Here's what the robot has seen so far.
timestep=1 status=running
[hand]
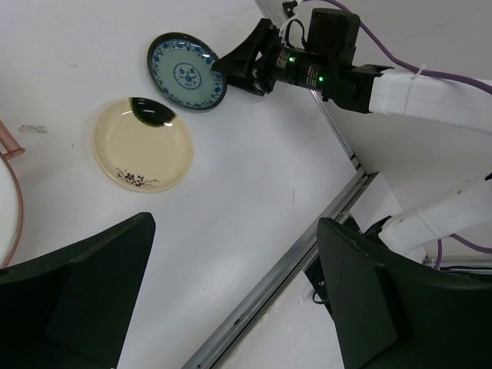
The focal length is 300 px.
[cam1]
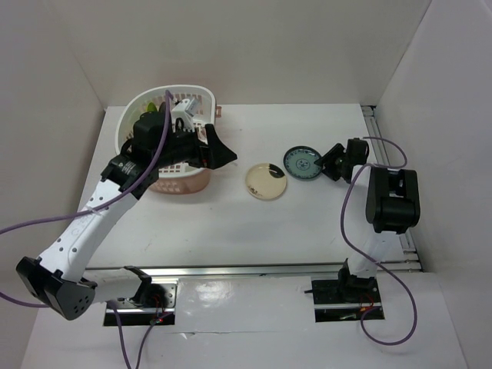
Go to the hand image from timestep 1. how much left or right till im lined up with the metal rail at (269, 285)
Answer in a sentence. To line the gripper up with the metal rail at (269, 285), it needs to move 0.047 m right.
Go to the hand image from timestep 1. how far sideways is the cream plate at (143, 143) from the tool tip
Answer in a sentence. Lining my fingers up with the cream plate at (143, 143) takes a sideways move of 0.155 m left.
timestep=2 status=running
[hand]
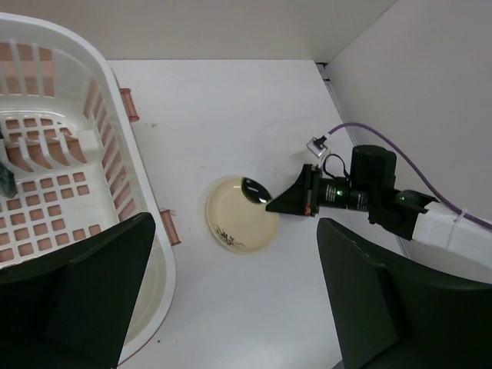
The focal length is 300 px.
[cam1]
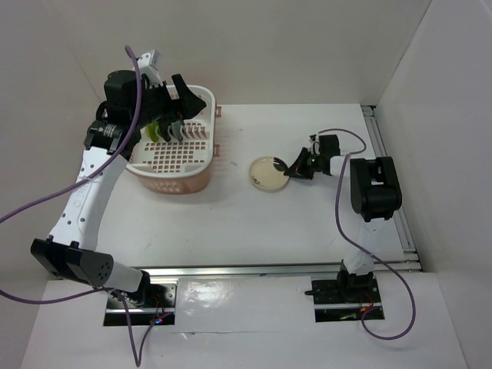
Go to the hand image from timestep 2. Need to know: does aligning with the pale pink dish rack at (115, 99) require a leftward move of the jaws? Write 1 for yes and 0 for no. 1
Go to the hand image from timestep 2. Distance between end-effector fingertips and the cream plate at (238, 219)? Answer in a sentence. From the fingertips, the distance to the cream plate at (238, 219) comes to 0.437 m.
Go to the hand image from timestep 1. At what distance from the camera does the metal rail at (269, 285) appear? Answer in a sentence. Looking through the camera, the metal rail at (269, 285) is about 0.537 m away.
